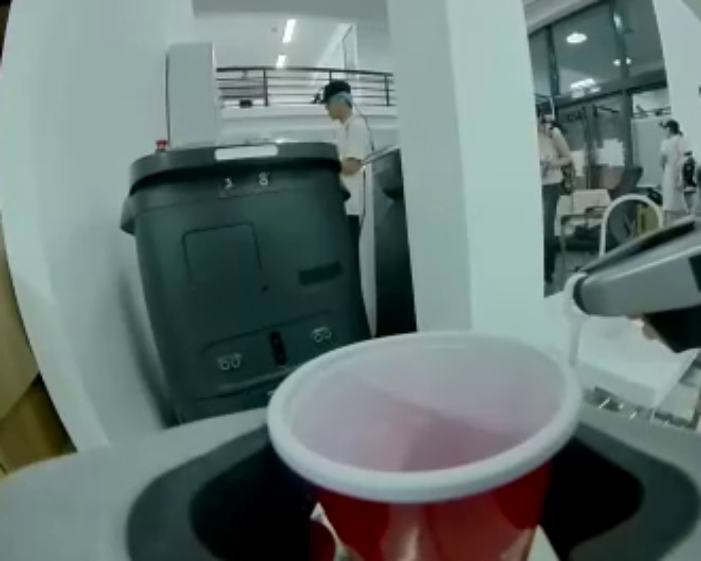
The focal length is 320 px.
Operator: How far off is the point at 355,35 from the red cup near 419,449? [m] Number only.
Robot: 5.88
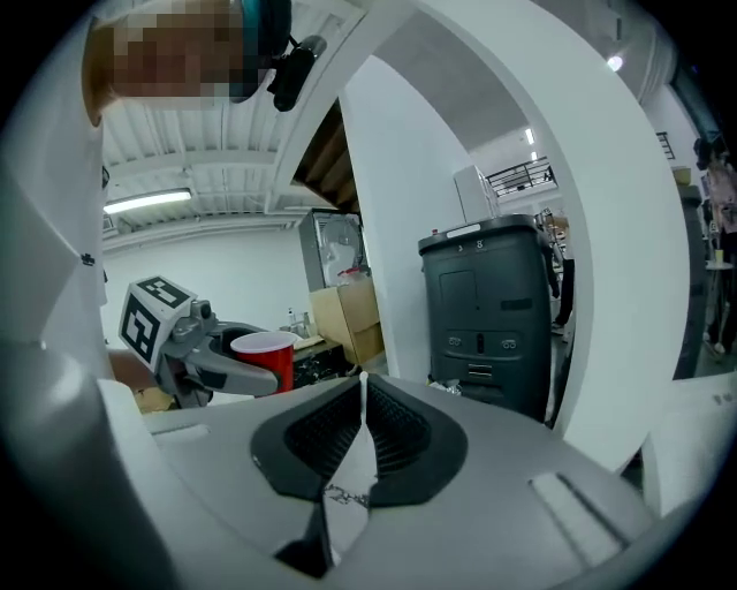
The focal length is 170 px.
Operator: How far off is the dark grey bin near 489,310 from the point at 504,221? [m] Number only.
Robot: 0.34
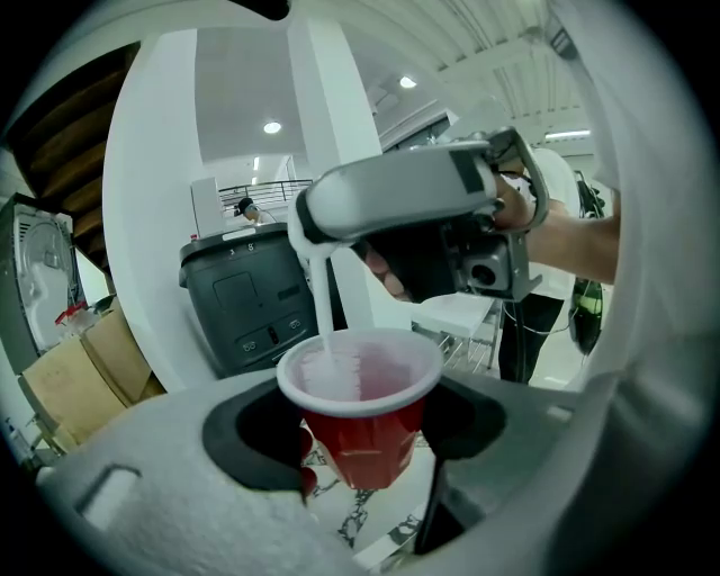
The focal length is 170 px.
Operator: How far off is the point at 285,165 from the point at 249,176? [m] Number only.
Robot: 1.09
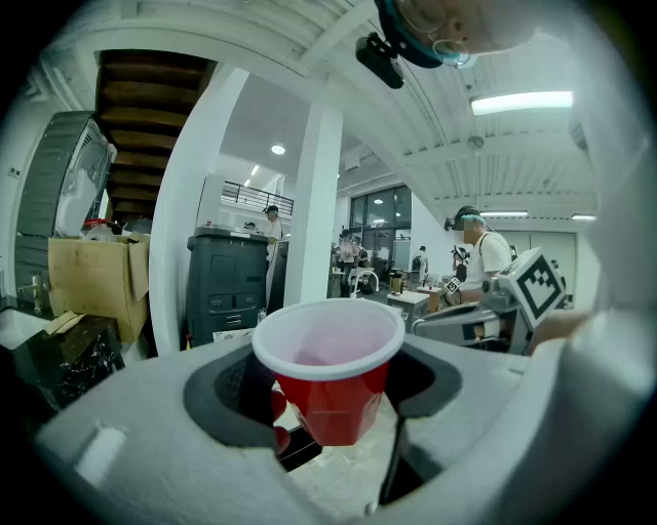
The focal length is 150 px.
Operator: How far off is the cup near 331,372 from the point at 377,180? [m] Number only.
Robot: 6.78
